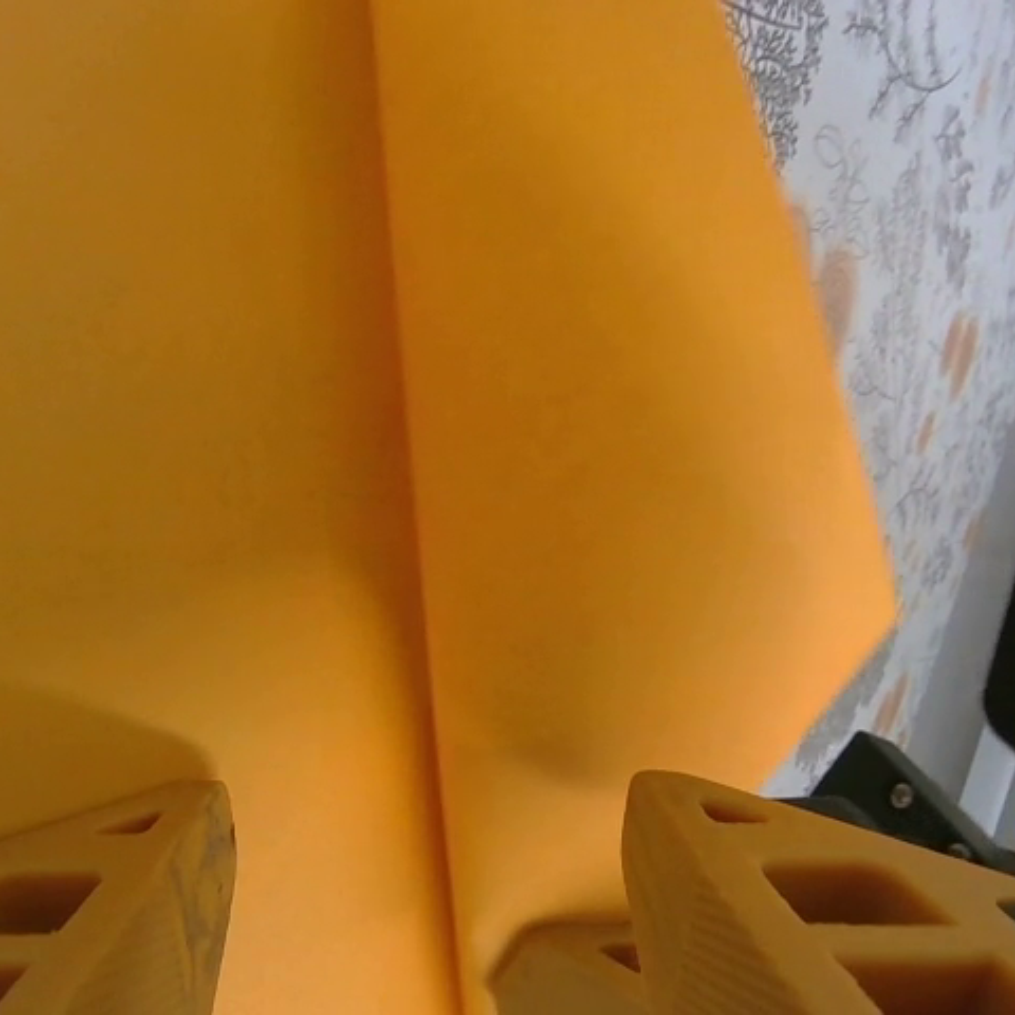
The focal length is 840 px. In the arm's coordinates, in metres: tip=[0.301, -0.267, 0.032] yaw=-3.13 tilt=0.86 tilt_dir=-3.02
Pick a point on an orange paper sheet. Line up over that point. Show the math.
Orange paper sheet: pixel (286, 263)
Spot straight below the gripper: (336, 763)
Offset right in the picture ≈ 0.000 m
Offset up in the picture ≈ 0.060 m
Picture right, in the arm's axes = (cos(yaw), sin(yaw)) = (cos(-3.13), sin(-3.13)) = (-1.000, -0.012)
Picture up, in the arm's axes = (-sin(yaw), cos(yaw)) = (0.012, -1.000)
Move = offset right * picture right + offset up * picture up = 0.000 * (-1.000, -0.012) + 0.060 * (0.012, -1.000) = (0.001, -0.060) m
Target = tip + move = (0.301, -0.267) + (0.001, -0.060) = (0.302, -0.327) m
Length of the move = sqrt(0.001^2 + (-0.060)^2) = 0.060 m
Lined up to begin with (within 0.02 m)? 0.060 >= 0.02, so no
